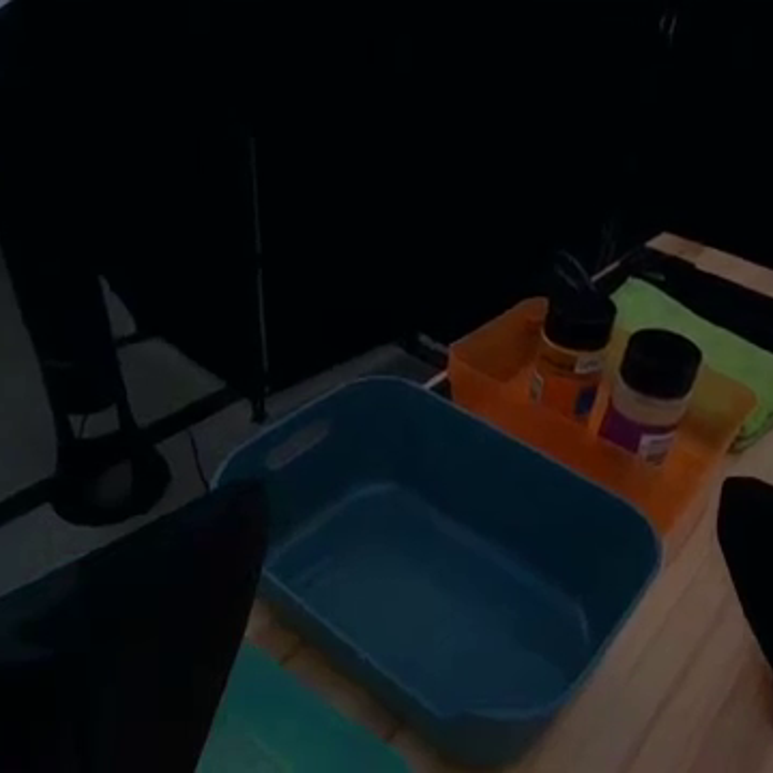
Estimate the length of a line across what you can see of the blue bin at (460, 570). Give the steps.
True size ~ 21.4 cm
Edges: (283, 421), (586, 670)
Size in pixels = sqrt((586 - 283)**2 + (670 - 421)**2) = 392 px
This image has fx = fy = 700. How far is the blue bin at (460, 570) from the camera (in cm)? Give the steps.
Distance = focal length * true size / size in pixels = 700 * 21.4 / 392 = 38.2 cm
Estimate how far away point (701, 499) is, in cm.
48.7
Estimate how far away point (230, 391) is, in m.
1.939
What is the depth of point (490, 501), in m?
0.416
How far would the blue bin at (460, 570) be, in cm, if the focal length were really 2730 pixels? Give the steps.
Distance = focal length * true size / size in pixels = 2730 * 21.4 / 392 = 149.0 cm
